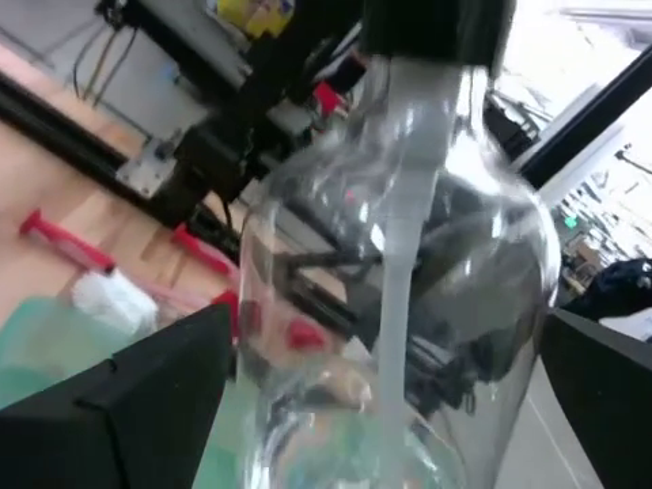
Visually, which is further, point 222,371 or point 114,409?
point 222,371

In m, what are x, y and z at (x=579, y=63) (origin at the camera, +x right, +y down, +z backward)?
(2.251, -1.612, -3.765)

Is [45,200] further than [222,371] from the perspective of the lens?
Yes

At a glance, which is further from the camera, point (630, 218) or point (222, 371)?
point (630, 218)

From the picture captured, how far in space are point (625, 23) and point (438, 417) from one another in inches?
179.12

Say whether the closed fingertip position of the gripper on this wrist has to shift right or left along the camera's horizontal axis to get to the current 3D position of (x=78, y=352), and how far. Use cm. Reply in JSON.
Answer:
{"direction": "left", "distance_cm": 23.1}

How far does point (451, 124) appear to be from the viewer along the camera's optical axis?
0.083m

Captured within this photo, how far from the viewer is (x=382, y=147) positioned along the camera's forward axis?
0.282 feet

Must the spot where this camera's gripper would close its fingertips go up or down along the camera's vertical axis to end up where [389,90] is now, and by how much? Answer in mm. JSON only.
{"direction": "up", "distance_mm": 50}

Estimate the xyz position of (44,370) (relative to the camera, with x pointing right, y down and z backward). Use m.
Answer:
(-0.225, 0.101, -0.362)

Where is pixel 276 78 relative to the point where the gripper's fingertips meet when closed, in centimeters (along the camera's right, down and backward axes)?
(-7.3, -21.4, -40.9)

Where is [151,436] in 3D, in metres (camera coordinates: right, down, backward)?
(-0.028, 0.031, -0.072)

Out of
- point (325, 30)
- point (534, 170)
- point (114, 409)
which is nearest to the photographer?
point (114, 409)

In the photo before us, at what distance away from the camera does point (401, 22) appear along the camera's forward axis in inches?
3.16

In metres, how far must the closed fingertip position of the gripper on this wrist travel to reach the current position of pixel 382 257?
0.032

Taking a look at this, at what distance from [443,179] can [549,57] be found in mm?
4746

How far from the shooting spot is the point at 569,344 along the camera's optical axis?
0.295 ft

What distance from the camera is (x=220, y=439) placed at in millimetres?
423

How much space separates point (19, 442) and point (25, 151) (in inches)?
23.39

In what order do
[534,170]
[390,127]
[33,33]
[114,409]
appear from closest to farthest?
[114,409], [390,127], [534,170], [33,33]

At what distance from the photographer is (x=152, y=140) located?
2.357ft

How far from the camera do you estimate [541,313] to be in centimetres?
9.0

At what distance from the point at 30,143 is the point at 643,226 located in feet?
15.060

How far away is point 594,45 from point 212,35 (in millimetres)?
3958

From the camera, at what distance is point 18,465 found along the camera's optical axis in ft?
0.154

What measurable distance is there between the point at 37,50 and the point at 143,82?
2.225ft

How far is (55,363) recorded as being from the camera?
0.371 meters
